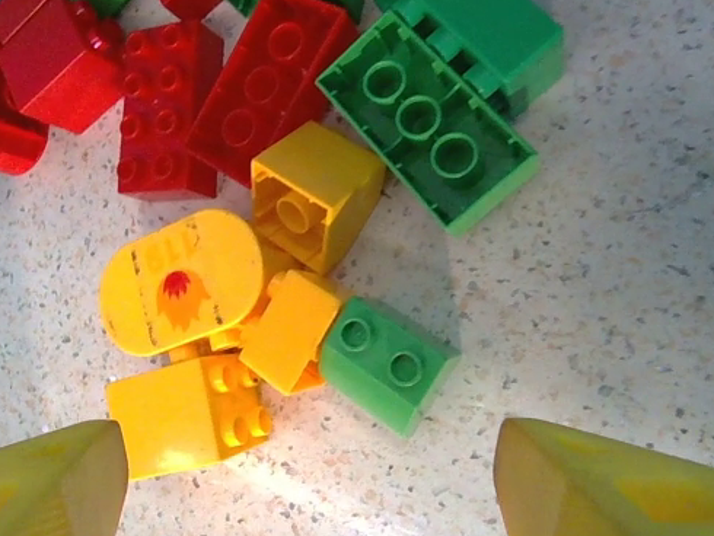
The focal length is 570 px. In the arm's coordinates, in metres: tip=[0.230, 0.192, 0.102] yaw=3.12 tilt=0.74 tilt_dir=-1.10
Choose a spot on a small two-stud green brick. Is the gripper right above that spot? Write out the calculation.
Small two-stud green brick: pixel (383, 363)
Spot straight below the gripper: (403, 406)
Error right in the picture ≈ -0.005 m
Error up in the picture ≈ 0.011 m
Picture right, in the arm's axes = (cos(yaw), sin(yaw)) = (cos(3.12), sin(3.12)) = (-1.000, 0.022)
Picture up, in the arm's axes = (-sin(yaw), cos(yaw)) = (-0.022, -1.000)
Move = error right × picture right + error up × picture up = -0.005 × (-1.000, 0.022) + 0.011 × (-0.022, -1.000) = (0.005, -0.011) m
New position = tip + move = (0.230, 0.192) + (0.005, -0.011) = (0.235, 0.181) m
Distance to move = √(0.005² + (-0.011)²) = 0.012 m
Lined up (within 0.02 m)? 0.012 < 0.02, so yes
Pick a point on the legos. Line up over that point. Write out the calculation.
Legos: pixel (270, 159)
Spot straight below the gripper: (403, 406)
Error right in the picture ≈ -0.038 m
Error up in the picture ≈ 0.072 m
Picture right, in the arm's axes = (cos(yaw), sin(yaw)) = (cos(3.12), sin(3.12)) = (-1.000, 0.022)
Picture up, in the arm's axes = (-sin(yaw), cos(yaw)) = (-0.022, -1.000)
Move = error right × picture right + error up × picture up = -0.038 × (-1.000, 0.022) + 0.072 × (-0.022, -1.000) = (0.036, -0.073) m
New position = tip + move = (0.230, 0.192) + (0.036, -0.073) = (0.266, 0.119) m
Distance to move = √(0.036² + (-0.073)²) = 0.081 m
Already lined up (within 0.02 m)? 0.081 ≥ 0.02, so no
